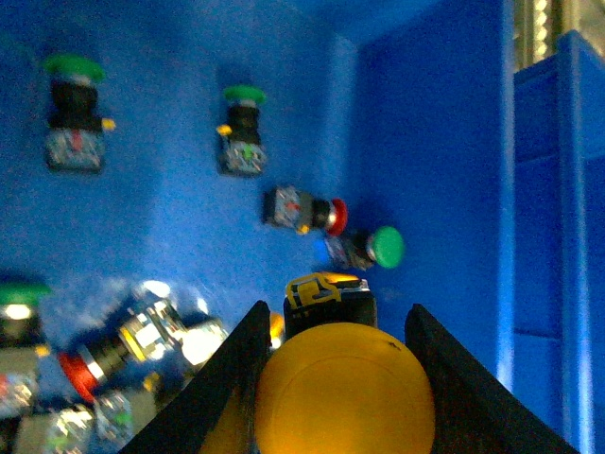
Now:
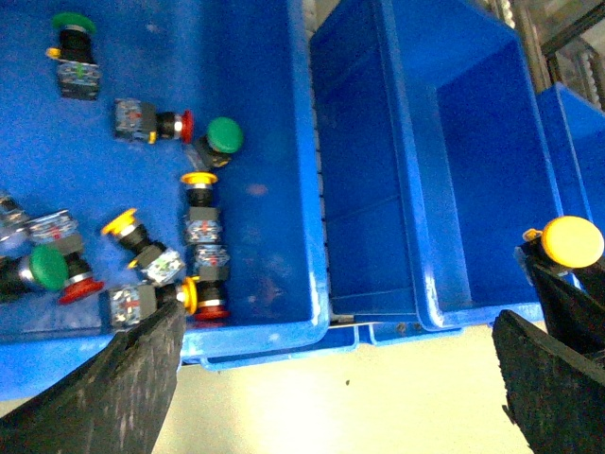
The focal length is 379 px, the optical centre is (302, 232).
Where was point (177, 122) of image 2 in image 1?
[331, 215]
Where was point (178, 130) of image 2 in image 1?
[330, 222]
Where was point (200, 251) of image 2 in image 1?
hidden
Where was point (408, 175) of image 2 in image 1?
[576, 327]
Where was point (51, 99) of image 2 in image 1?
[210, 176]
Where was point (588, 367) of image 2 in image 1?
on the gripper
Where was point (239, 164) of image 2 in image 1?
[389, 273]
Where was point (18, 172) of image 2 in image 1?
[172, 264]
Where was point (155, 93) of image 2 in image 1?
[303, 169]
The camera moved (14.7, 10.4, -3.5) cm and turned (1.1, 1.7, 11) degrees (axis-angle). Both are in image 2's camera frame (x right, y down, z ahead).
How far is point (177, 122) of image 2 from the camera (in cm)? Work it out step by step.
Same point in image 1: (331, 215)
Lens distortion: small
With the camera's turn undone = (331, 215) rotated by (-1.1, -1.7, -11) degrees = (317, 218)
Shift in x = 317 − 177 = 140 px
Pixels from centre = 317 − 302 = 15 px
Depth = (focal length × move right − pixels from centre × move ahead) ÷ shift = (379 × 14.7 − 15 × (-3.5)) ÷ 140 = (5571.3 − (-52.5)) ÷ 140 = 5623.8 ÷ 140 = 40.2 cm
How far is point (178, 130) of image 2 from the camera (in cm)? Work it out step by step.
Same point in image 1: (330, 222)
Lens distortion: small
With the camera's turn undone = (330, 222) rotated by (-1.1, -1.7, -11) degrees = (317, 225)
Shift in x = 317 − 178 = 139 px
Pixels from centre = 317 − 302 = 15 px
Depth = (focal length × move right − pixels from centre × move ahead) ÷ shift = (379 × 14.7 − 15 × (-3.5)) ÷ 139 = (5571.3 − (-52.5)) ÷ 139 = 5623.8 ÷ 139 = 40.5 cm
